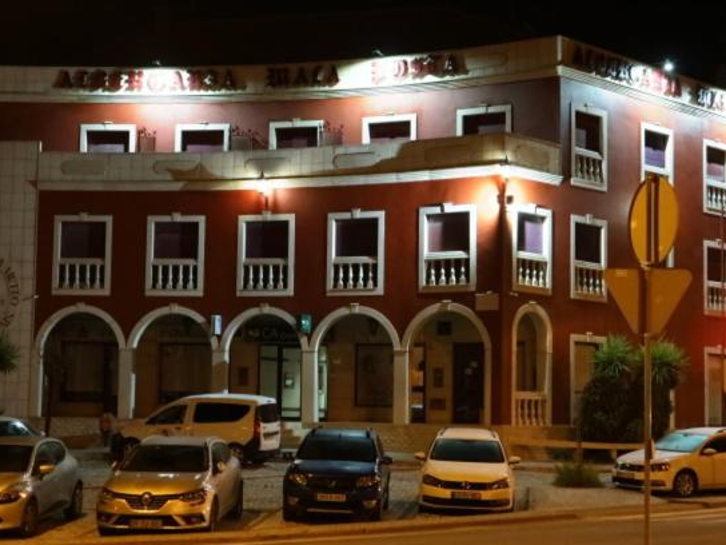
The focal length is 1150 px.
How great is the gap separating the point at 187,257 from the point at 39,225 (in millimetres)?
4554

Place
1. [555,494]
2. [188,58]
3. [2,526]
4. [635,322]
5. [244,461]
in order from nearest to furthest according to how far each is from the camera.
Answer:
[635,322], [2,526], [555,494], [244,461], [188,58]

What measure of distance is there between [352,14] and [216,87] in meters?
6.57

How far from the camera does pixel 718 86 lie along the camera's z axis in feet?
134

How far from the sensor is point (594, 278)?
33372 mm

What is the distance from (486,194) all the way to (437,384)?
5.98 meters

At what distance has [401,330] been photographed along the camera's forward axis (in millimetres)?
32391

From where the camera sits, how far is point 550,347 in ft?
105

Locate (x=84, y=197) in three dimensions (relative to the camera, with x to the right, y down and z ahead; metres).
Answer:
(-8.39, -2.27, 34.48)

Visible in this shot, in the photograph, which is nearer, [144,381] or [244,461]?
[244,461]

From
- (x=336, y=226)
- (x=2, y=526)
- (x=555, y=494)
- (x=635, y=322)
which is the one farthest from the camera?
(x=336, y=226)

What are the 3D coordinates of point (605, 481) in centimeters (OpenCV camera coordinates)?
(552, 477, 2644)

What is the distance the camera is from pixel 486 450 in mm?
21485

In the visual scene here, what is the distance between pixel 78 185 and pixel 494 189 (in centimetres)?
1256

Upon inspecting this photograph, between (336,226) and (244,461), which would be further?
(336,226)

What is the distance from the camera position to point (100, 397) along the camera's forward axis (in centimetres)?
3596

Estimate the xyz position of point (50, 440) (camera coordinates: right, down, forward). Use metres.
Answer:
(-5.30, 2.84, 19.33)

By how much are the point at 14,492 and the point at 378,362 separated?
59.7ft

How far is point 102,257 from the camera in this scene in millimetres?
34715

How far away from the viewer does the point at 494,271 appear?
31.1 meters

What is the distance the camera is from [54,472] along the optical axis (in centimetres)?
1865

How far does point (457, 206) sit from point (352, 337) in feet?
18.7

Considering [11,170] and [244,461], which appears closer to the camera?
[244,461]
